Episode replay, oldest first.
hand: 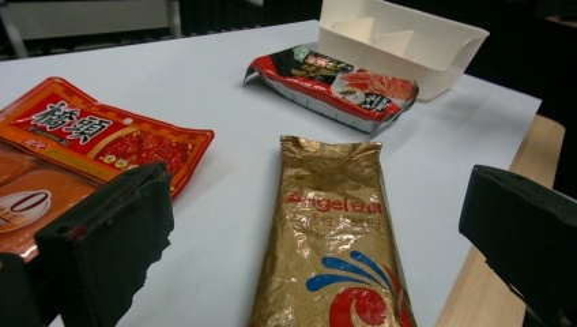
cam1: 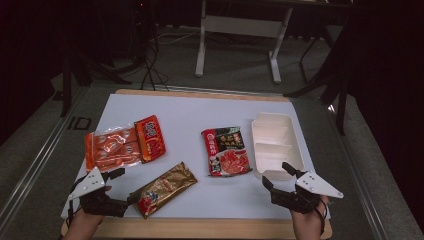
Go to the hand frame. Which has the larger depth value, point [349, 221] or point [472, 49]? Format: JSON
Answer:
{"value": "point [472, 49]"}
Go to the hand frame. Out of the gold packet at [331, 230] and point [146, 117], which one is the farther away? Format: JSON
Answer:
{"value": "point [146, 117]"}
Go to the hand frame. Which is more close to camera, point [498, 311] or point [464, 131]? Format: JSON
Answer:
{"value": "point [498, 311]"}
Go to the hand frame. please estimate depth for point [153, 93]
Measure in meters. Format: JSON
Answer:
{"value_m": 0.338}
